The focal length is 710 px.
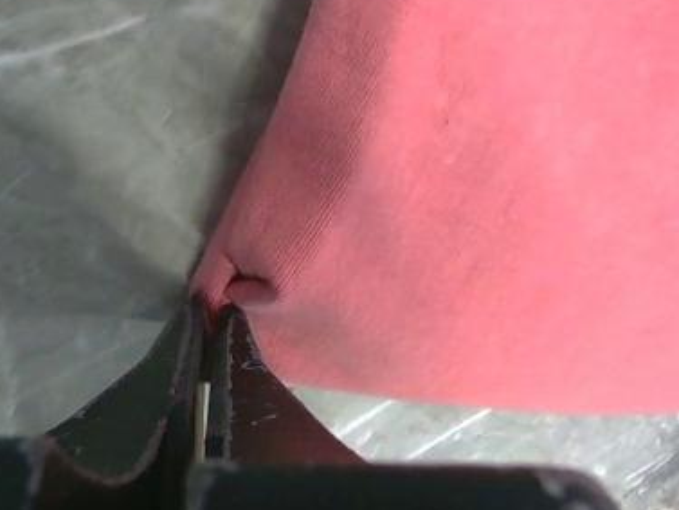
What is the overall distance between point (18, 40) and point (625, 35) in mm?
129

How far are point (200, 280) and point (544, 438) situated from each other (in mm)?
167

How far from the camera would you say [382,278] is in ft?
0.53

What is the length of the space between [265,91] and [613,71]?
0.08m

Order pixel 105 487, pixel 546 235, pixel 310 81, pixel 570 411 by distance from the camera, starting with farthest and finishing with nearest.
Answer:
1. pixel 570 411
2. pixel 546 235
3. pixel 310 81
4. pixel 105 487

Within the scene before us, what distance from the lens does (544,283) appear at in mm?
194

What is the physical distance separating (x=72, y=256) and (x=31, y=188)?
17mm

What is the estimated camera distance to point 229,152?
5.42 inches

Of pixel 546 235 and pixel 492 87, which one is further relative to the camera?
pixel 546 235

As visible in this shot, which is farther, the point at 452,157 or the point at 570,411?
the point at 570,411

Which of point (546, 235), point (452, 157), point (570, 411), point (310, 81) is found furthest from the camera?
point (570, 411)

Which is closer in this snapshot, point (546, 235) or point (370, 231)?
point (370, 231)

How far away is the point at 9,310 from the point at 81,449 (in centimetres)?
6.7

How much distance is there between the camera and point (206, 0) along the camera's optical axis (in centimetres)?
12.0

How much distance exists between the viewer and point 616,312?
222mm

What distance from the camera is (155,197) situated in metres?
0.13

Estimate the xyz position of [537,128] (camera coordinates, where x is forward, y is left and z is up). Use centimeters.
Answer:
(16.3, -4.4, 2.8)

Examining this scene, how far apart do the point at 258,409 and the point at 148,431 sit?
0.60 inches

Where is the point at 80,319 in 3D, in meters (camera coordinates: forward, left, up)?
(0.138, 0.053, -0.013)

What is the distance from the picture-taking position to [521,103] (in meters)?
0.16

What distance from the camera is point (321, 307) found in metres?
0.15

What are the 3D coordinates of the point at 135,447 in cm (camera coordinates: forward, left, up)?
(7.4, 2.2, -2.1)

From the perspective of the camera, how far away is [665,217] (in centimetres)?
20.8
